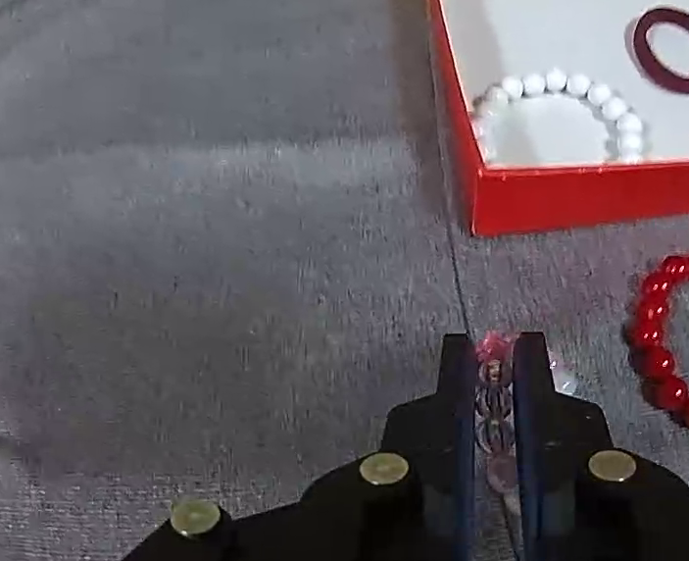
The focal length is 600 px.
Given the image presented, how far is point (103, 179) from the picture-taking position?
21.0cm

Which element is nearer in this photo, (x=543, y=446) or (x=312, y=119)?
(x=543, y=446)

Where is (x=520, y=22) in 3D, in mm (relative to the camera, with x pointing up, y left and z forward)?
(113, -75, 237)

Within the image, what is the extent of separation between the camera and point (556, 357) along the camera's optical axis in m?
0.16

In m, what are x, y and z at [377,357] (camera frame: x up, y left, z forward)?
(-0.021, -0.009, 0.164)

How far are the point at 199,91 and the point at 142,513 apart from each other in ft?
0.53

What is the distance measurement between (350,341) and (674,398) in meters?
0.09

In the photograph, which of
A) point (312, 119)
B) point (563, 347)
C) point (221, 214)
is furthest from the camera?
point (312, 119)

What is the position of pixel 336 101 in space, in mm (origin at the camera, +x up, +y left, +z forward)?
(68, 4, 225)

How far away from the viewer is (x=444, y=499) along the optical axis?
80 mm

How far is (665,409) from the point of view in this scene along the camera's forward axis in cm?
14.3

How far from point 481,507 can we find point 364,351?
53 millimetres

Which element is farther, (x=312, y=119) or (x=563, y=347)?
(x=312, y=119)

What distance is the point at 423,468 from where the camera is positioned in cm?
8.7

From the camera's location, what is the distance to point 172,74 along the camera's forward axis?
0.24 m

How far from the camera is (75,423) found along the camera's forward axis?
0.525 feet

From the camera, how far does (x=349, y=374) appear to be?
0.16 meters

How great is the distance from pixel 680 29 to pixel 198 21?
0.747ft

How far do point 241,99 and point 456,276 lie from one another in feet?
0.37

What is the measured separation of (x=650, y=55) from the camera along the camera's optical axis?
0.21m

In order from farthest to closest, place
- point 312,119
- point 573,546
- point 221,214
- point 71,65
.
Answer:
point 71,65
point 312,119
point 221,214
point 573,546

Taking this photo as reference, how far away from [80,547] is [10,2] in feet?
0.97

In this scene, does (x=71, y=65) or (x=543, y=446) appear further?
(x=71, y=65)
